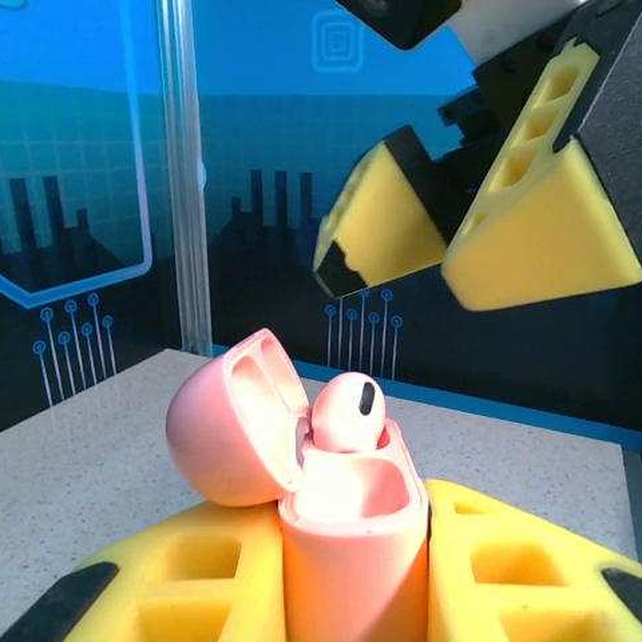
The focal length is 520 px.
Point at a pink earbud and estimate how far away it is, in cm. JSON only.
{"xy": [348, 411], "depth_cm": 10.0}
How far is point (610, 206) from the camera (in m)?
0.107
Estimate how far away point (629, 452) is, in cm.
65.1
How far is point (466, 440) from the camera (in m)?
0.638
